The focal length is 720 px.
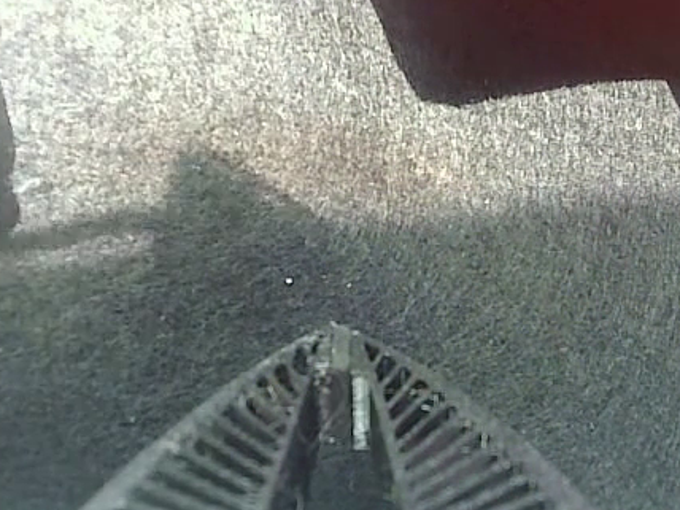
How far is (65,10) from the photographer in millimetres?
153

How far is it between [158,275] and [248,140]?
3.4 centimetres

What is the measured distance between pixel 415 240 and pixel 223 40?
0.200 ft

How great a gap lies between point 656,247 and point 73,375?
5.28 inches

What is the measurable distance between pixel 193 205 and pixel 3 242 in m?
0.036

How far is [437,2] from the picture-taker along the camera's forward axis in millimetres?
170

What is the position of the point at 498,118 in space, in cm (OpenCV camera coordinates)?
(3.8, -3.3, 16.9)

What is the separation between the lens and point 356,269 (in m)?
0.158

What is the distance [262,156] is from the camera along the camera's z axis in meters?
0.157

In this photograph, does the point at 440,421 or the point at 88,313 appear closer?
the point at 440,421

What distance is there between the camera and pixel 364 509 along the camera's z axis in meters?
0.150

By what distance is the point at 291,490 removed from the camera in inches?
3.93

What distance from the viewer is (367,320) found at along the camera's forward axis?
0.513ft

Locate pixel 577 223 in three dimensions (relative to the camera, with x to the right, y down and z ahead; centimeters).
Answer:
(5.7, -0.8, 17.0)

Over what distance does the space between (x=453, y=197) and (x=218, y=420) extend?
0.084 m

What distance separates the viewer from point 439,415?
104mm

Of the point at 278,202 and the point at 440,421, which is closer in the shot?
the point at 440,421

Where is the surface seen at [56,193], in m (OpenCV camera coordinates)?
(-0.057, -0.012, 0.148)

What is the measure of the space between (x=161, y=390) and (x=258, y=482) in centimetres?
6.0

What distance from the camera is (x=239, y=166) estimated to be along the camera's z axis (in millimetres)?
156
